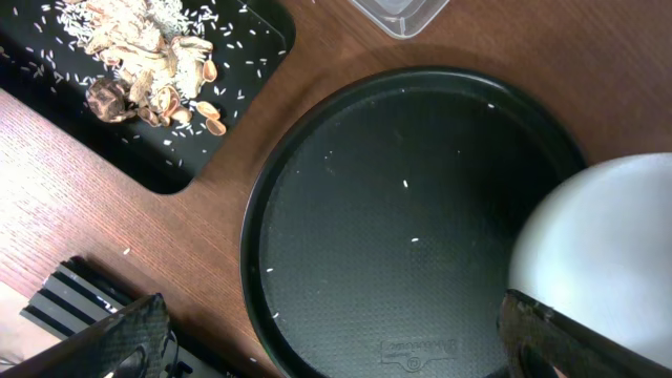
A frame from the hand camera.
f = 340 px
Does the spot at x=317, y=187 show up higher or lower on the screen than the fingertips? higher
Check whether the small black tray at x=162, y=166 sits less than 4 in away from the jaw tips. no
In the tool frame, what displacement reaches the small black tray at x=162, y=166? 6.4 in to the left, 1.9 in down and 8.7 in forward
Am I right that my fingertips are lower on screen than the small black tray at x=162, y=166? yes
